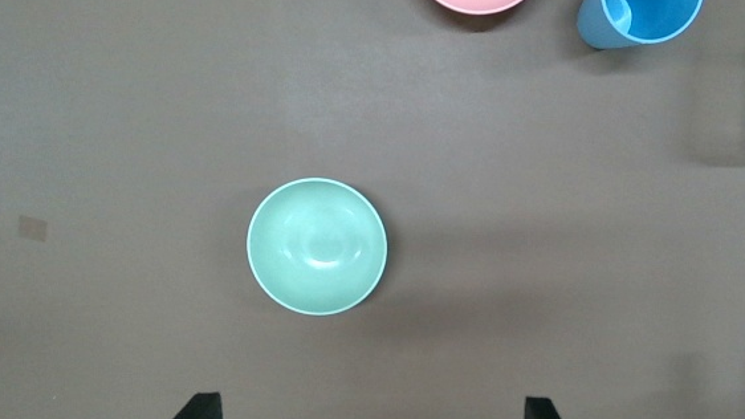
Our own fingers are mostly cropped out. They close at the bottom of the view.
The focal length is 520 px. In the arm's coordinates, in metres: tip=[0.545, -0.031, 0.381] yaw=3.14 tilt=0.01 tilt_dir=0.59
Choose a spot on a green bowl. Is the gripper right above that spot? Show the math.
Green bowl: at (316, 239)
Going straight down, the gripper lands at: (402, 232)
Offset right in the image ≈ -0.089 m
Offset up in the image ≈ -0.004 m
Image right, in the arm's axes = (cos(yaw), sin(yaw)) = (cos(3.14), sin(3.14)) = (-1.000, 0.002)
Image up, in the arm's axes = (-sin(yaw), cos(yaw)) = (-0.002, -1.000)
Move = offset right × image right + offset up × image up = -0.089 × (-1.000, 0.002) + (-0.004) × (-0.002, -1.000) = (0.089, 0.004) m
New position = tip + move = (0.545, -0.031) + (0.089, 0.004) = (0.634, -0.027) m
Length of the move = √(0.089² + 0.004²) = 0.089 m
Lined up (within 0.02 m)? 0.089 ≥ 0.02, so no
